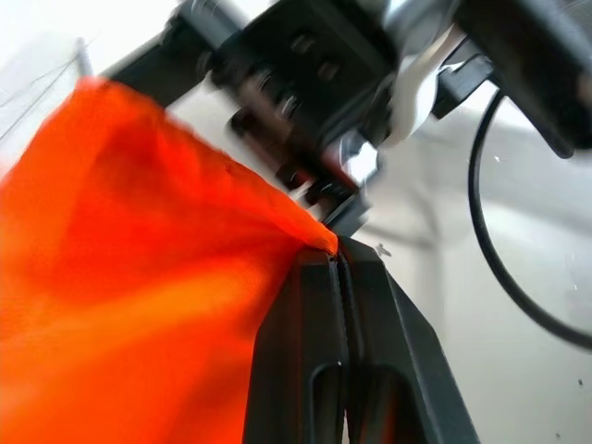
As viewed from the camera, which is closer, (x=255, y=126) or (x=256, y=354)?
(x=256, y=354)

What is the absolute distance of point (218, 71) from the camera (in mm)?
112

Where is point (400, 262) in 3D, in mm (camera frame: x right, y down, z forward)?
(52, 20, 183)

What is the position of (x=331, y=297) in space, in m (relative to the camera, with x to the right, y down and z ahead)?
(0.007, 0.014, 0.068)

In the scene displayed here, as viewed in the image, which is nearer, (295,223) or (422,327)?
(422,327)

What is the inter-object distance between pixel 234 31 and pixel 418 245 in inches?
5.30

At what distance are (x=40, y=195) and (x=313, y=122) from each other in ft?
0.275

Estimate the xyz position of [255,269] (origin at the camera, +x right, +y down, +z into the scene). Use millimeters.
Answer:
(-10, 12, 96)

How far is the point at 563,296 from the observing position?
18.3 centimetres

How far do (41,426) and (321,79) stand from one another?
15.0 cm

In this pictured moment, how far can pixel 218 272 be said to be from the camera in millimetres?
96

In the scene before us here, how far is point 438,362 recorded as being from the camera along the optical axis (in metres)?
0.060

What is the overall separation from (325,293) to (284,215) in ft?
0.101

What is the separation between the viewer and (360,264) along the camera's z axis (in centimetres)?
7.6

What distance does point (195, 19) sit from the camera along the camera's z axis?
4.19 inches

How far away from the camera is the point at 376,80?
0.096 m

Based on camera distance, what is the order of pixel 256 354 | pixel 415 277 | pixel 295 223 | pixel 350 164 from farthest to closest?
pixel 415 277
pixel 350 164
pixel 295 223
pixel 256 354

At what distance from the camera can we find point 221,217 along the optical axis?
3.83 inches

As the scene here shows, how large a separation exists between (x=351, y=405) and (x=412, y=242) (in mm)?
139

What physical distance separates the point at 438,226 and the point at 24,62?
0.848ft

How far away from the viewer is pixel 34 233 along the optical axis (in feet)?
0.364

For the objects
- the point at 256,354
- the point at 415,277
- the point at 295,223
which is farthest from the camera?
the point at 415,277
